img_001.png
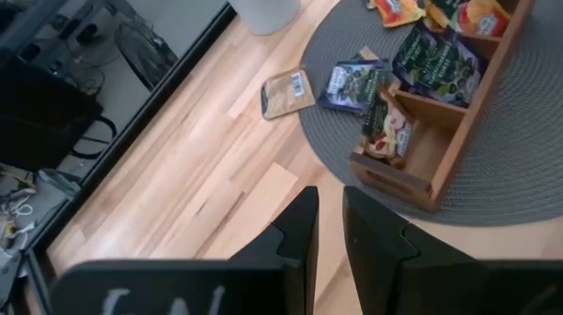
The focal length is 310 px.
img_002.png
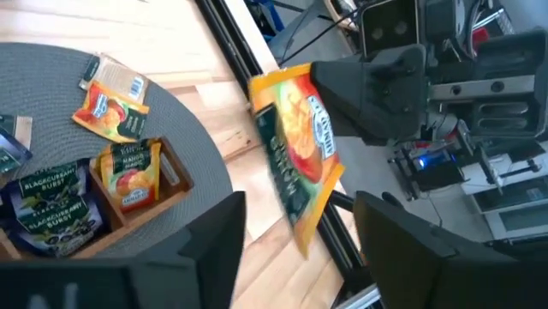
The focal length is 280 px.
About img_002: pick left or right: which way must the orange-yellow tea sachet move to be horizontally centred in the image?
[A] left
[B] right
[B] right
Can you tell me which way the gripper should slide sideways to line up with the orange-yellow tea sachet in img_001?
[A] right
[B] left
[A] right
